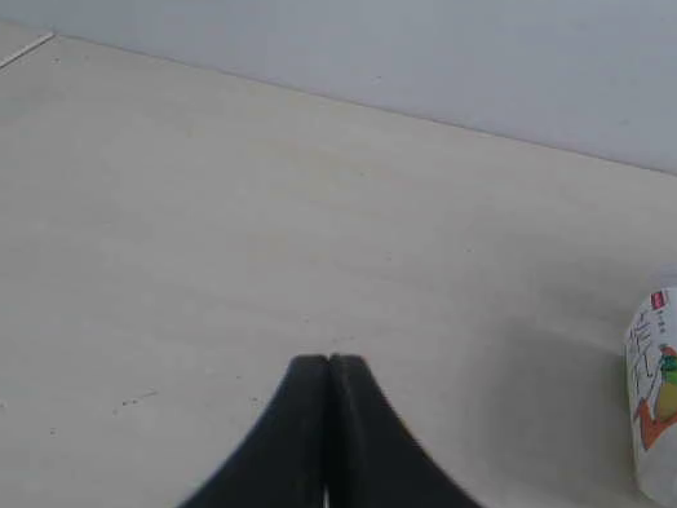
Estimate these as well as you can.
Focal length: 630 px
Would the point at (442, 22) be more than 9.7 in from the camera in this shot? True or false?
true

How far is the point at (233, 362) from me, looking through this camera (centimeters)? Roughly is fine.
34 cm

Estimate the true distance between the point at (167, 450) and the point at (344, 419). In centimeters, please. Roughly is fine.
23 cm

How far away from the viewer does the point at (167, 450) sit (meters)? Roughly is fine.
0.30 m

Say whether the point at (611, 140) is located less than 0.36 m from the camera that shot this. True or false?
false

